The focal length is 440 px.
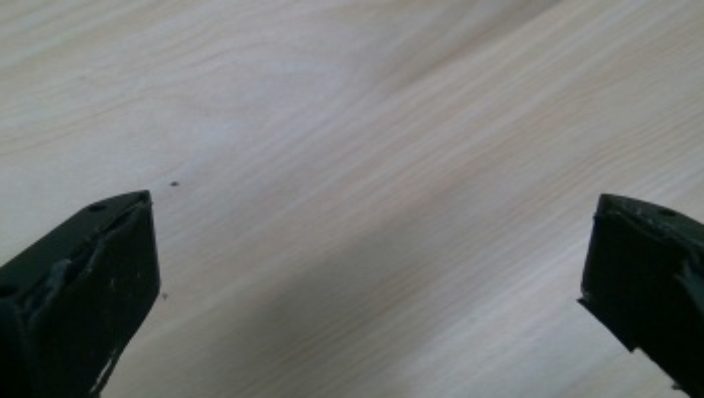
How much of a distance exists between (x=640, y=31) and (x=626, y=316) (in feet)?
0.446

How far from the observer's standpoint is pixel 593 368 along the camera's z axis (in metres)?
0.144

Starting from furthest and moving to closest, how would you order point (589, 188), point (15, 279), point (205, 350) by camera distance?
point (589, 188) → point (205, 350) → point (15, 279)

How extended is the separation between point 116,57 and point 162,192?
0.052 meters

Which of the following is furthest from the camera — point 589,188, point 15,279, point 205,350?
point 589,188

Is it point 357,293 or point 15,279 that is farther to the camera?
point 357,293

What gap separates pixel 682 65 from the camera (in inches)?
6.65

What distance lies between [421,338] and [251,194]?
0.071 m

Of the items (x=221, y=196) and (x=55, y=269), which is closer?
(x=55, y=269)

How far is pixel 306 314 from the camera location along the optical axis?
138 millimetres

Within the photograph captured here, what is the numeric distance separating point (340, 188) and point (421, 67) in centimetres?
5.4

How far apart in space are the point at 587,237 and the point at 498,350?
49 mm

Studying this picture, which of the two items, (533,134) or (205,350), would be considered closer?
(205,350)

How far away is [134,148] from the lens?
0.466ft

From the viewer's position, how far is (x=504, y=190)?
15.2cm

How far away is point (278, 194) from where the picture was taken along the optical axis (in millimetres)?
144

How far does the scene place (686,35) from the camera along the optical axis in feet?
0.564

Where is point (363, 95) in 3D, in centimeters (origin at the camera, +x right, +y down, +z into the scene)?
(0.4, -3.6, 15.4)

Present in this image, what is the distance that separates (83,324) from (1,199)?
99mm

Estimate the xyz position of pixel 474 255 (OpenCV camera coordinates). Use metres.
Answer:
(0.040, 0.018, 0.147)

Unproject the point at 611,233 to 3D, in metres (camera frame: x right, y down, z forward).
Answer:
(0.049, 0.006, 0.086)

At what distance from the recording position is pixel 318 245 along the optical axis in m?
0.143

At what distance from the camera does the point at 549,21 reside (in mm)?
168
